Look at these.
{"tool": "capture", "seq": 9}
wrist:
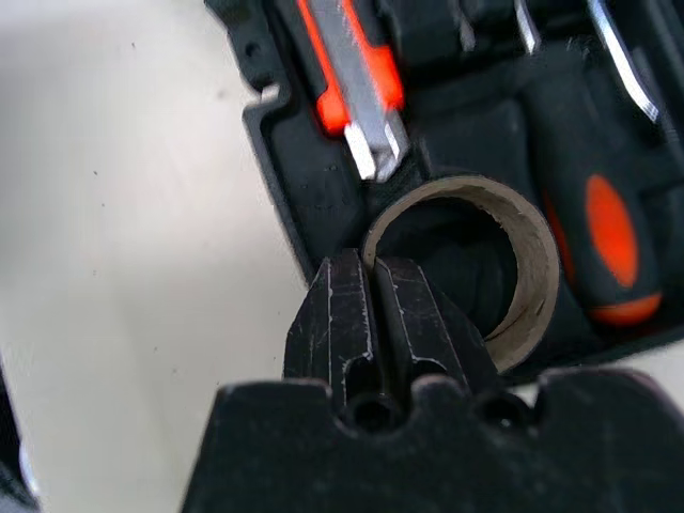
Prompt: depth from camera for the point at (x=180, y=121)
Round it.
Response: 15 centimetres

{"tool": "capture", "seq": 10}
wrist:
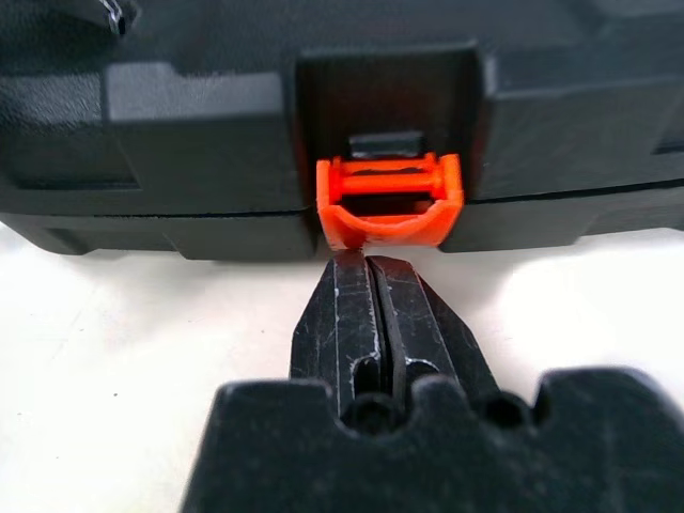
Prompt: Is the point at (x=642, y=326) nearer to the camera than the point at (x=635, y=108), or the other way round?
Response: the point at (x=635, y=108)

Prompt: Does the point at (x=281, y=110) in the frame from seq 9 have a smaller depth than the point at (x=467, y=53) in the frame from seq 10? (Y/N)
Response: N

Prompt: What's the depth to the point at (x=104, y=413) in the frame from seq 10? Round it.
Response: 10 centimetres

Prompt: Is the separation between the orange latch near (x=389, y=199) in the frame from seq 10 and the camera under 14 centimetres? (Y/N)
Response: Y

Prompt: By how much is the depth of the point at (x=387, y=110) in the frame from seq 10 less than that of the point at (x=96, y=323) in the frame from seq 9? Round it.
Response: 6 centimetres

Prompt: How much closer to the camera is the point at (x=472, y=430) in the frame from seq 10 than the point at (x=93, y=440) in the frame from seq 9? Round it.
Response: 8 centimetres

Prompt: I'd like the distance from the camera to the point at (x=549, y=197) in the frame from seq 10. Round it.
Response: 9 centimetres

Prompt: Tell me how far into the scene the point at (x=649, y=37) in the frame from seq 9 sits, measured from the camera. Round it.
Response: 13 centimetres

